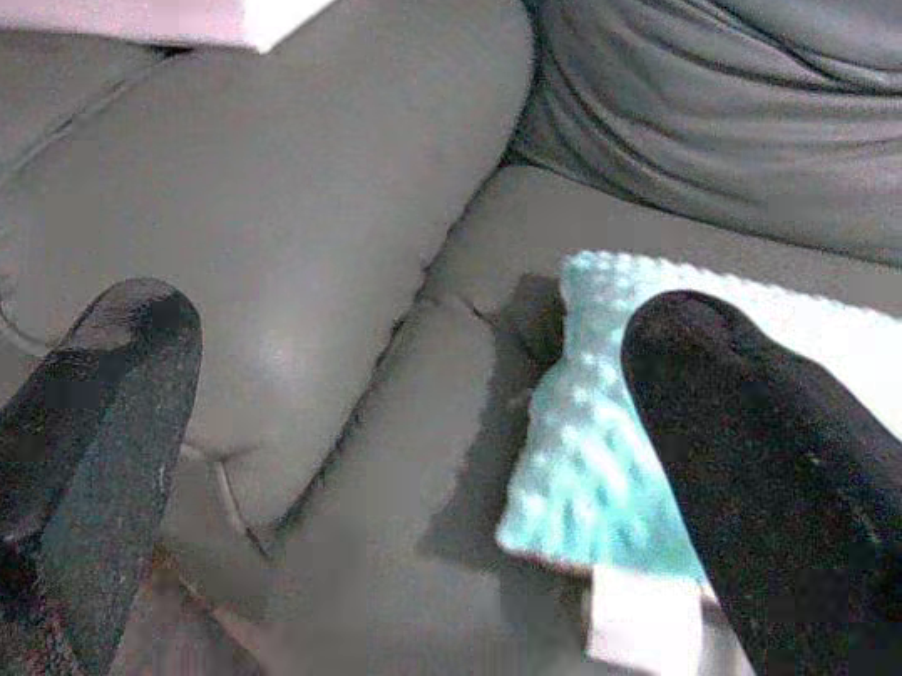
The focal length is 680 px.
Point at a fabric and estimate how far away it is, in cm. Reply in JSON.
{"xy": [290, 183], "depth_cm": 39.9}
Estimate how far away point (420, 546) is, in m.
0.354
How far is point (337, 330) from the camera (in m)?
0.381
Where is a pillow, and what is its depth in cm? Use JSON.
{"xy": [591, 501], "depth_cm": 31.4}
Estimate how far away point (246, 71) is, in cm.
46.7
